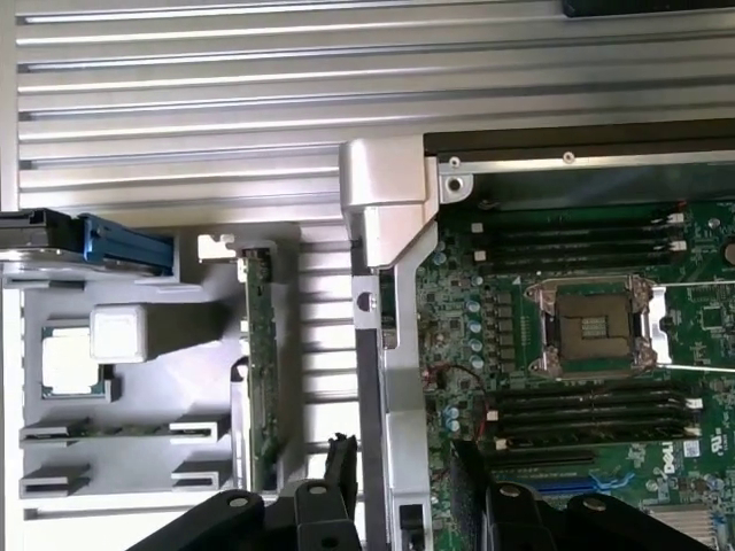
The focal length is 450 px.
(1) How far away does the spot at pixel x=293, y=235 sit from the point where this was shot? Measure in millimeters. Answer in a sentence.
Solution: In camera coordinates, the spot at pixel x=293, y=235 has a depth of 365 millimeters.
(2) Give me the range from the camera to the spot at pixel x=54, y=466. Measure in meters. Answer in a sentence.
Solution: The range from the camera to the spot at pixel x=54, y=466 is 0.348 meters.
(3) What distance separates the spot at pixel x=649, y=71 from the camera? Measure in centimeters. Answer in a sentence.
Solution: The camera is separated from the spot at pixel x=649, y=71 by 37.4 centimeters.
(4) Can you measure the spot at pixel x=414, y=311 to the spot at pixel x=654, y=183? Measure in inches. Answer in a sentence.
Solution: The Euclidean distance from the spot at pixel x=414, y=311 to the spot at pixel x=654, y=183 measures 6.8 inches.
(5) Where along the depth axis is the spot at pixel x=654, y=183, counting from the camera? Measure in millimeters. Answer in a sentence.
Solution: The estimated depth of the spot at pixel x=654, y=183 from the camera is 264 millimeters.
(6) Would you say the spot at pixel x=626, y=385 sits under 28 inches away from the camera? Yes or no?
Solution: yes
